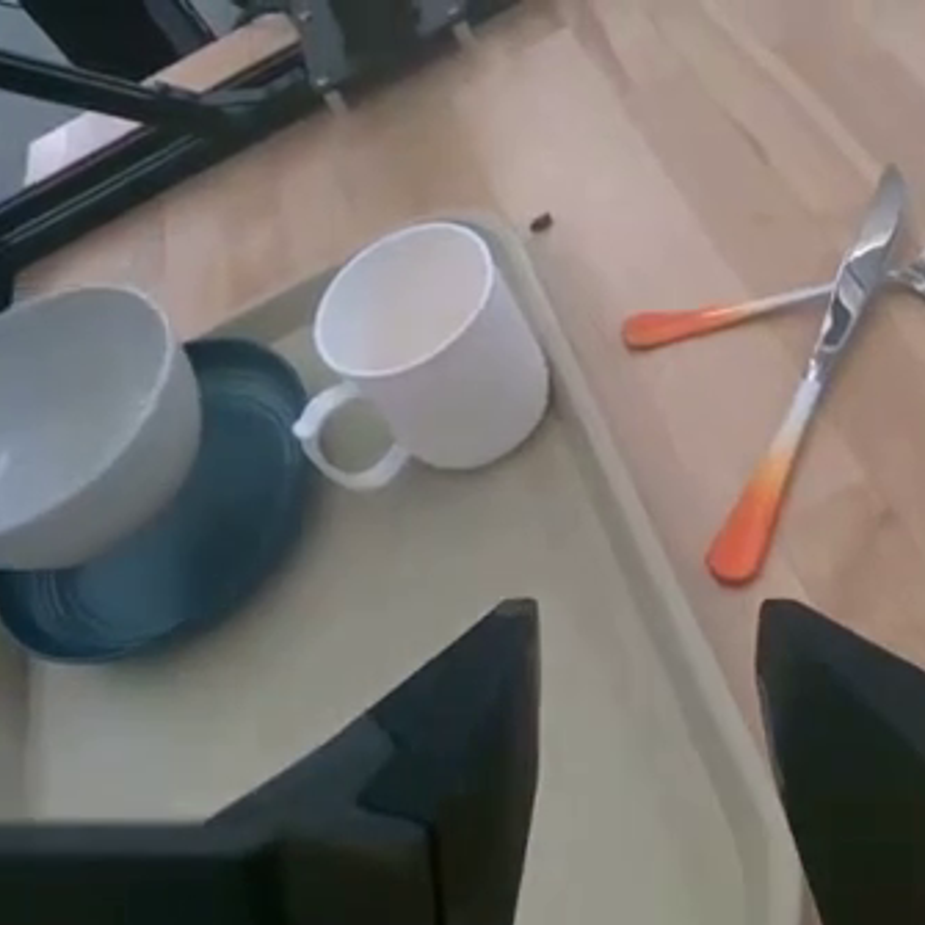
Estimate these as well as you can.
Operator: In the camera's image, would moving the white mug straight to the left head it toward the orange-tipped handle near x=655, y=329?
Robot: No
Operator: As the camera sees it, on which side, left or right, is the orange-tipped handle free to be touched without a sideways swipe also catching the white mug?
Robot: Right
